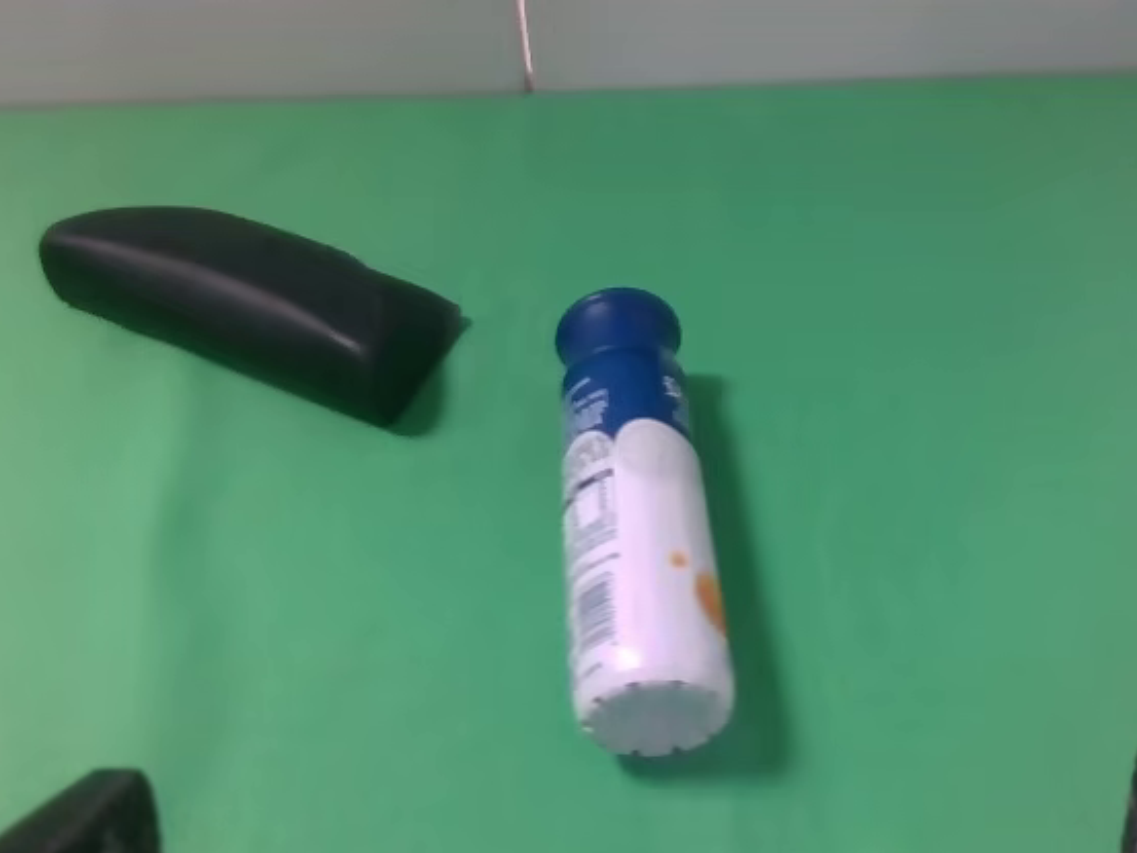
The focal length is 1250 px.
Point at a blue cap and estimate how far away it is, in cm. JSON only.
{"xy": [615, 317], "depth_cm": 46.8}
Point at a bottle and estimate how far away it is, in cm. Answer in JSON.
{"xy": [652, 666], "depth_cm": 37.6}
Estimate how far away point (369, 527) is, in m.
0.480
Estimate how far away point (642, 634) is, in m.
0.383
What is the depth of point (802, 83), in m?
0.683
